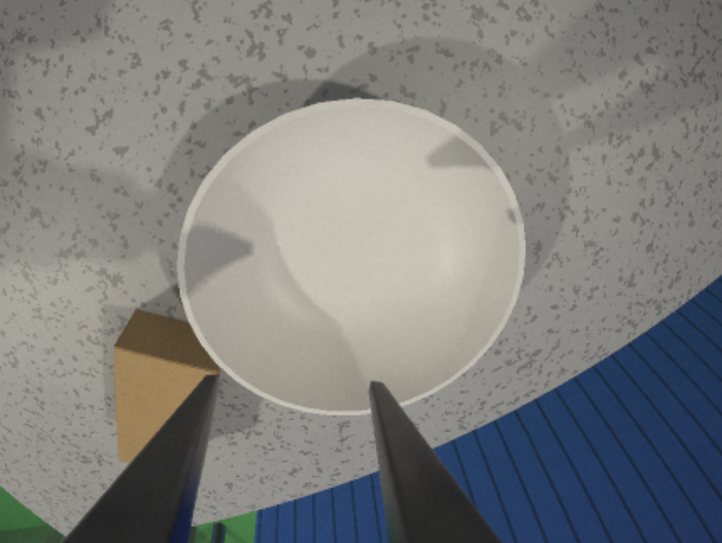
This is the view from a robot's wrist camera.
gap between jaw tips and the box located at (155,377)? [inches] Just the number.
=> 4.2
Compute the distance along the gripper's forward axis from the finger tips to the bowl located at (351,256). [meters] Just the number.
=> 0.092
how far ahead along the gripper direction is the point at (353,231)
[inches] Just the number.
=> 3.6
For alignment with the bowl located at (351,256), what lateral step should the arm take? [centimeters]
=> 2.6 right
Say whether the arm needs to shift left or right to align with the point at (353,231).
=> right
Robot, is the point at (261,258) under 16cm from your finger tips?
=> yes
